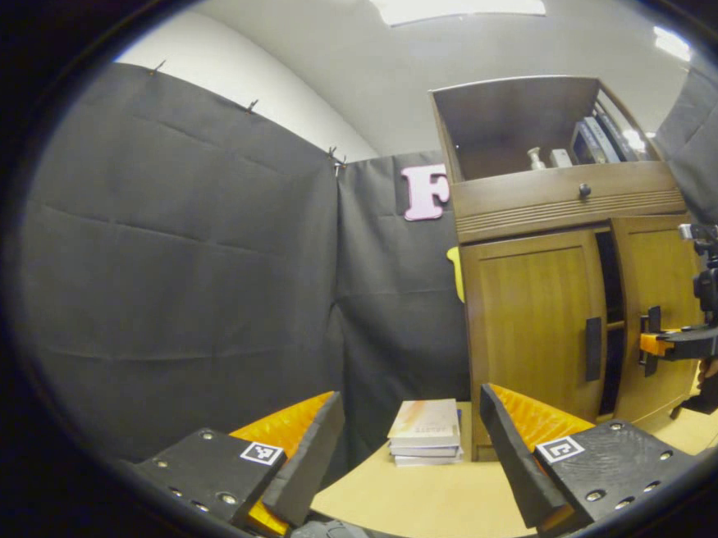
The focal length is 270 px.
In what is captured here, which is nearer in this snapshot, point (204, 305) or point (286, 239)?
point (204, 305)

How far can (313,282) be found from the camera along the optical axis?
41.56 inches

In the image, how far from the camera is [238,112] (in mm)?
1009

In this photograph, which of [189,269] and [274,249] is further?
[274,249]

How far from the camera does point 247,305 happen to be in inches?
36.37

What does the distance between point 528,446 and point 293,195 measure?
1.249 metres

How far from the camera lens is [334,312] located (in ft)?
3.520

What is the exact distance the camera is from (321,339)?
1039 millimetres

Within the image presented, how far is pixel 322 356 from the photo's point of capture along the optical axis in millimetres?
1025

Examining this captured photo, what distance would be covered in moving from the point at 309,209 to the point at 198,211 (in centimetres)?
48.7

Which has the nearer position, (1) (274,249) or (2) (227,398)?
(2) (227,398)

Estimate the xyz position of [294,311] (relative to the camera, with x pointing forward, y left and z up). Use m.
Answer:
(1.026, 0.264, -0.191)

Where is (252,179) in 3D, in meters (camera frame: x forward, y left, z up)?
(1.050, 0.493, 0.442)

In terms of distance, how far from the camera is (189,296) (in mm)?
753

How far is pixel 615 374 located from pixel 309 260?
107.5 cm

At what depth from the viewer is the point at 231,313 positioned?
2.838 ft

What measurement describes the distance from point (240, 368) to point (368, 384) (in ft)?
1.654

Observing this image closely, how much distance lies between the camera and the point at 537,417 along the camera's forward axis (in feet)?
0.244

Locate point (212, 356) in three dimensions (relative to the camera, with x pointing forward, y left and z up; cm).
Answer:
(75.8, 51.4, -33.3)

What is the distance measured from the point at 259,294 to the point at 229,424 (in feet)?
1.923

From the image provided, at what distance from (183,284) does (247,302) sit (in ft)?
0.864
